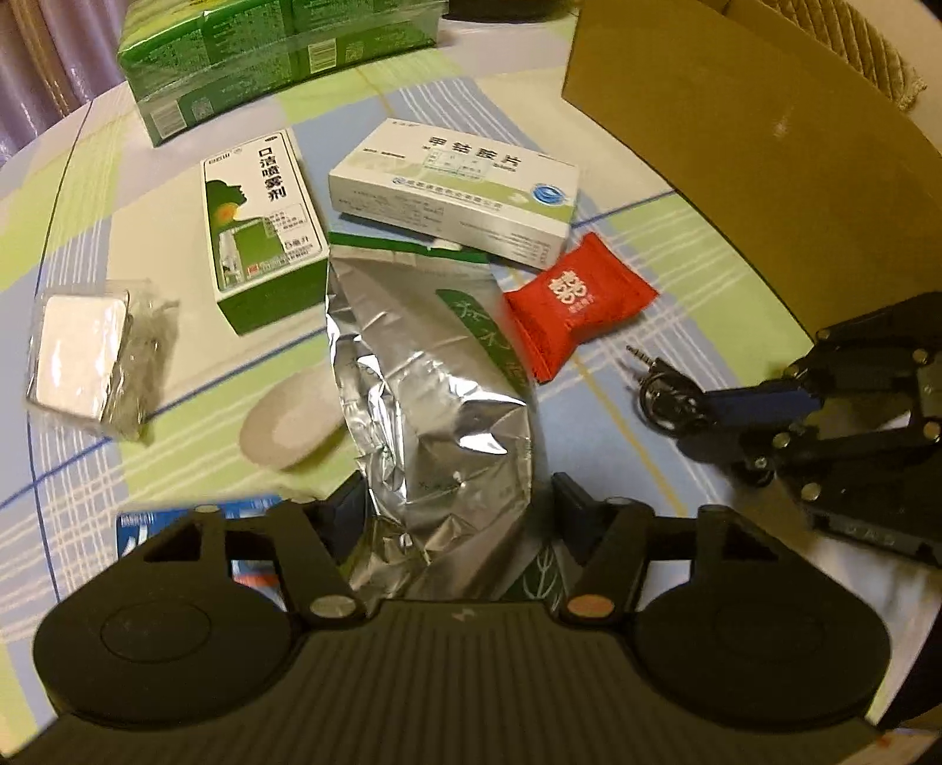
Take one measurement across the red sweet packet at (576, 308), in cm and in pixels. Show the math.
Real size ~ 3.7 cm
Endpoints: (547, 270), (597, 336)
Size in pixels = sqrt((597 - 547)**2 + (336 - 270)**2) = 83 px
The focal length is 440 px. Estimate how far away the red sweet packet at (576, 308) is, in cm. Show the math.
Distance = focal length * real size / size in pixels = 440 * 3.7 / 83 = 19.6 cm
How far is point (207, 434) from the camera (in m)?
0.170
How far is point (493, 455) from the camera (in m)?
0.122
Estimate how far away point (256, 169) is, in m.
0.197
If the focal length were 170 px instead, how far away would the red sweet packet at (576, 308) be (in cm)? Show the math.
Distance = focal length * real size / size in pixels = 170 * 3.7 / 83 = 7.6 cm
